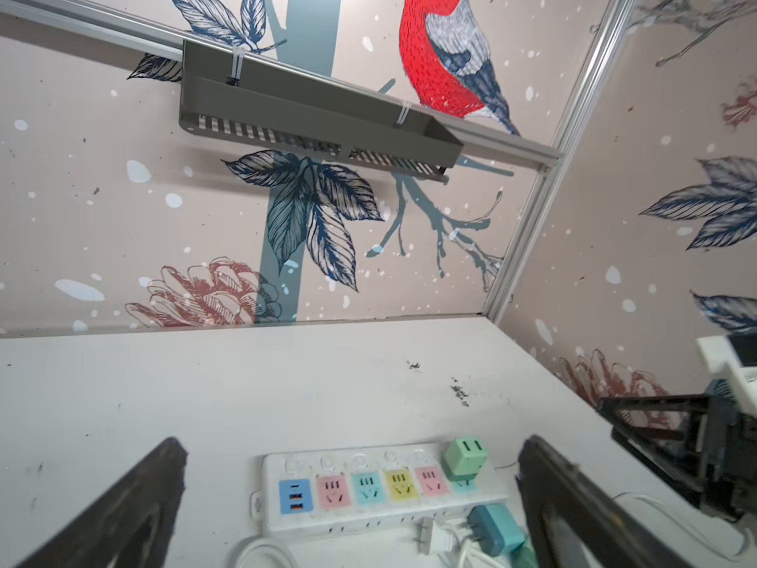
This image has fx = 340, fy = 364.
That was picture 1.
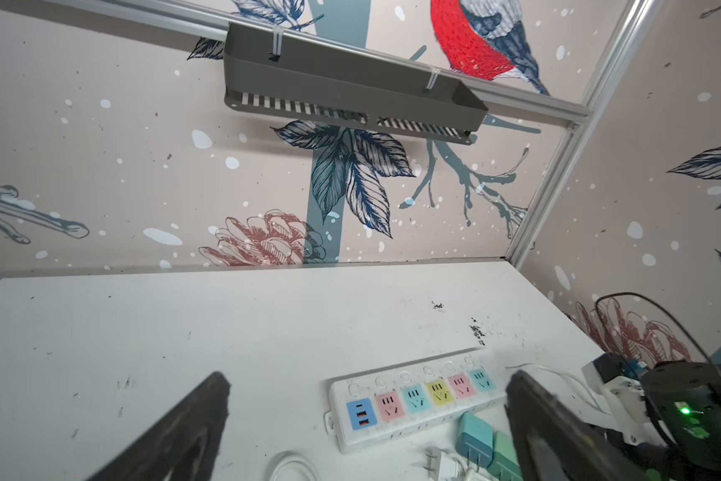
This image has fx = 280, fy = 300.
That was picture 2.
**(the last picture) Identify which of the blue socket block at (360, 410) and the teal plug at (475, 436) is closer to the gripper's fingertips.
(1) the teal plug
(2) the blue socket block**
(2) the blue socket block

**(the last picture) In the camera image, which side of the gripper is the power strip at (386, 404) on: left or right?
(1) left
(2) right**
(2) right

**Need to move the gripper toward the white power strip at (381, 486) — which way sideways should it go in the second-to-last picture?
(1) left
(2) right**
(2) right

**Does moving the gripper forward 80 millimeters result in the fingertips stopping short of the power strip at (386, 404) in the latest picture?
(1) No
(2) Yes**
(2) Yes

